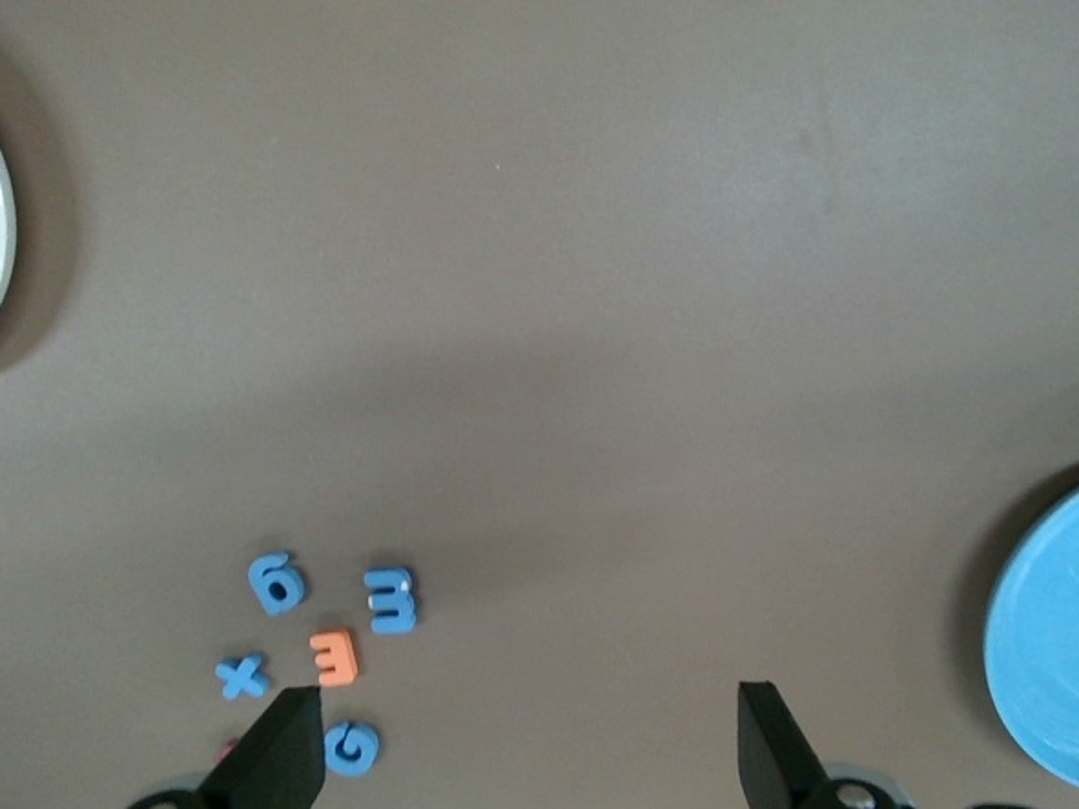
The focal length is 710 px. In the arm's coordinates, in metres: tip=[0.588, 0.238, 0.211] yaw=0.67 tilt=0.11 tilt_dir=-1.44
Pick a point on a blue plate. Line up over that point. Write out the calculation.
Blue plate: pixel (1072, 611)
Going straight down, the gripper lands at: (574, 468)
Gap right in the picture ≈ 0.269 m
Gap up in the picture ≈ -0.081 m
Picture right, in the arm's axes = (cos(yaw), sin(yaw)) = (cos(0.67), sin(0.67)) = (0.784, 0.621)
Picture up, in the arm's axes = (-sin(yaw), cos(yaw)) = (-0.621, 0.784)
Move = gap right × picture right + gap up × picture up = 0.269 × (0.784, 0.621) + (-0.081) × (-0.621, 0.784) = (0.261, 0.104) m
New position = tip + move = (0.588, 0.238) + (0.261, 0.104) = (0.849, 0.342) m
Length of the move = √(0.261² + 0.104²) = 0.281 m
Lined up before moving (within 0.02 m)? 0.281 ≥ 0.02, so no
